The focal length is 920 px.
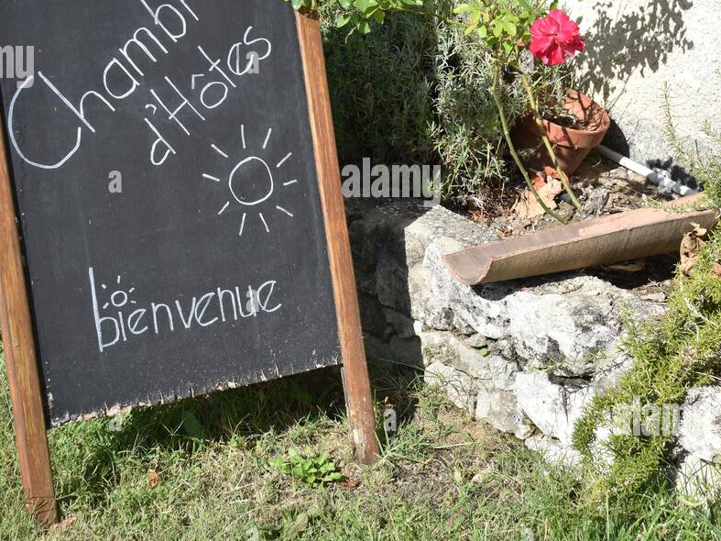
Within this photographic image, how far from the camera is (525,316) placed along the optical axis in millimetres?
2494

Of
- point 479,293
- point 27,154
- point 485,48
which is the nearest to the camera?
point 27,154

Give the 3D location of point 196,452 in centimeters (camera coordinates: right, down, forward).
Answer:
(-46, 51, 261)

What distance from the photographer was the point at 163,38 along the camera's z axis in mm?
2281

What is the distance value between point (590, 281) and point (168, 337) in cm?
115

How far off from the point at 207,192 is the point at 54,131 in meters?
0.40

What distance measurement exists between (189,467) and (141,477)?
0.13m

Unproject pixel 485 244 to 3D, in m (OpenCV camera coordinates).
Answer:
(0.36, -0.08, 2.65)

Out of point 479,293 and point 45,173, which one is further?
point 479,293

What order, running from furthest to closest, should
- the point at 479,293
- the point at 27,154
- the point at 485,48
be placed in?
the point at 485,48 → the point at 479,293 → the point at 27,154

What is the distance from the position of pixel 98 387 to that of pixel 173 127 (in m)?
0.67

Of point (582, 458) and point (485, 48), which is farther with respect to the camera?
point (485, 48)

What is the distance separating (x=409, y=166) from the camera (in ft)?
10.3

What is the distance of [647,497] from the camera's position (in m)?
2.29

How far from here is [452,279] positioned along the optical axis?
106 inches

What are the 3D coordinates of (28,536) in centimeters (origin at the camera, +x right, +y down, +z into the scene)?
(-81, 65, 231)

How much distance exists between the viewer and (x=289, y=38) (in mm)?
2395

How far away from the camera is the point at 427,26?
125 inches

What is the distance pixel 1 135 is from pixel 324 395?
1.22m

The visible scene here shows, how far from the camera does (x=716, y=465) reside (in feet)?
7.21

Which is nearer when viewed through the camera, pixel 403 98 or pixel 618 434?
pixel 618 434

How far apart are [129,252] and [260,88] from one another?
0.54m

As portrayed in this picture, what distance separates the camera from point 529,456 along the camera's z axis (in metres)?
2.56
